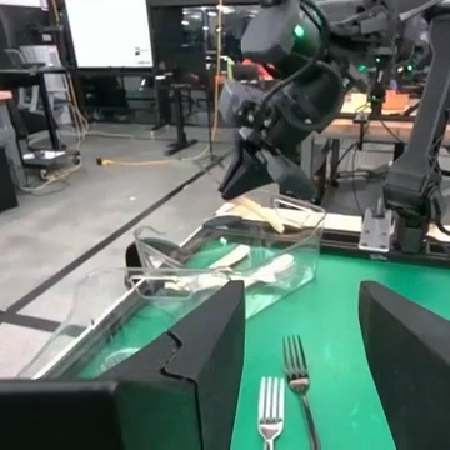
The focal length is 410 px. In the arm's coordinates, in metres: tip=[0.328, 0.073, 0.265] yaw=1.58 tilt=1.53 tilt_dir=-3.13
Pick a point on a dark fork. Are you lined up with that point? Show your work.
Dark fork: pixel (295, 368)
Where the gripper would land if lowered straight down: below the picture
Offset right in the picture: about 0.022 m
Offset up in the picture: about 0.262 m
Picture right, in the arm's axes = (cos(yaw), sin(yaw)) = (cos(1.58), sin(1.58)) = (-0.009, 1.000)
Picture up, in the arm's axes = (-sin(yaw), cos(yaw)) = (-1.000, -0.009)
Move = offset right * picture right + offset up * picture up = 0.022 * (-0.009, 1.000) + 0.262 * (-1.000, -0.009) = (-0.262, 0.020) m
Goal = tip + move = (0.328, 0.073) + (-0.262, 0.020) = (0.066, 0.093) m
Length of the move = sqrt((-0.262)^2 + 0.020^2) = 0.263 m
Lined up (within 0.02 m)? 0.263 >= 0.02, so no
